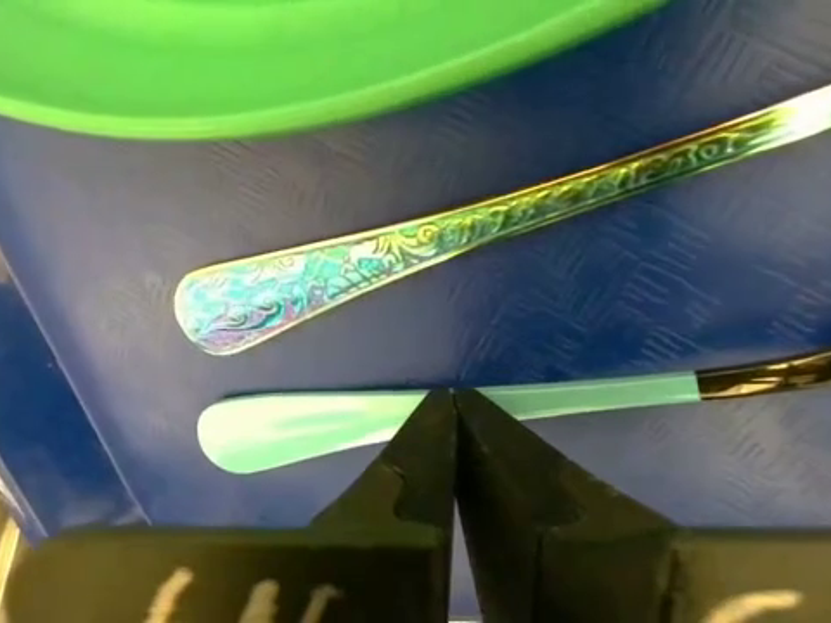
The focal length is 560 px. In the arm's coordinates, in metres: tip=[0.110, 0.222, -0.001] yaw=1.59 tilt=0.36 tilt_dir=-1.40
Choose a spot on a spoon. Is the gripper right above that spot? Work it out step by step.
Spoon: pixel (534, 412)
Going straight down, the gripper lands at: (461, 389)
Error right in the image ≈ 0.015 m
Error up in the image ≈ -0.001 m
Image right, in the arm's axes = (cos(yaw), sin(yaw)) = (cos(1.59), sin(1.59)) = (-0.019, 1.000)
Image up, in the arm's axes = (-sin(yaw), cos(yaw)) = (-1.000, -0.019)
Move = error right × image right + error up × image up = 0.015 × (-0.019, 1.000) + (-0.001) × (-1.000, -0.019) = (0.001, 0.015) m
Goal = tip + move = (0.110, 0.222) + (0.001, 0.015) = (0.111, 0.237) m
Length of the move = √(0.001² + 0.015²) = 0.015 m
Lined up (within 0.02 m)? 0.015 < 0.02, so yes
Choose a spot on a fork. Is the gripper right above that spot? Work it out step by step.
Fork: pixel (428, 234)
Going straight down, the gripper lands at: (461, 389)
Error right in the image ≈ -0.007 m
Error up in the image ≈ 0.033 m
Image right, in the arm's axes = (cos(yaw), sin(yaw)) = (cos(1.59), sin(1.59)) = (-0.019, 1.000)
Image up, in the arm's axes = (-sin(yaw), cos(yaw)) = (-1.000, -0.019)
Move = error right × image right + error up × image up = -0.007 × (-0.019, 1.000) + 0.033 × (-1.000, -0.019) = (-0.033, -0.008) m
Goal = tip + move = (0.110, 0.222) + (-0.033, -0.008) = (0.077, 0.214) m
Length of the move = √((-0.033)² + (-0.008)²) = 0.034 m
Lined up (within 0.02 m)? 0.034 ≥ 0.02, so no
